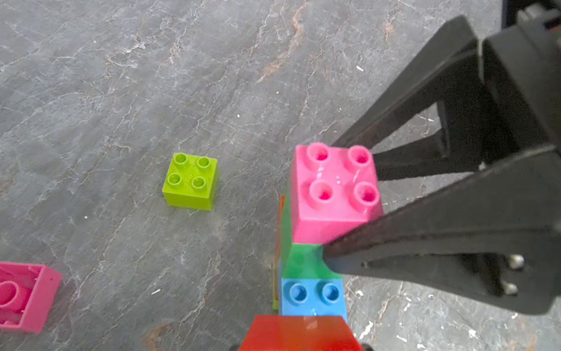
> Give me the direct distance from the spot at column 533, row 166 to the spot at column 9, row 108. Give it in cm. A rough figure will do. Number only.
34
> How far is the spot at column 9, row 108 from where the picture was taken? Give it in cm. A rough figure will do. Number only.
26
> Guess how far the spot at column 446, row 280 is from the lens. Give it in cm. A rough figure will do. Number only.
11
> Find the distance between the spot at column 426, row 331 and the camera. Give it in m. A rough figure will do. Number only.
0.20
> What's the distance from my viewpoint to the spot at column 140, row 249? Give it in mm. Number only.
211
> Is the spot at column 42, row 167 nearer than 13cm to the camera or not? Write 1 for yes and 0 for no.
0
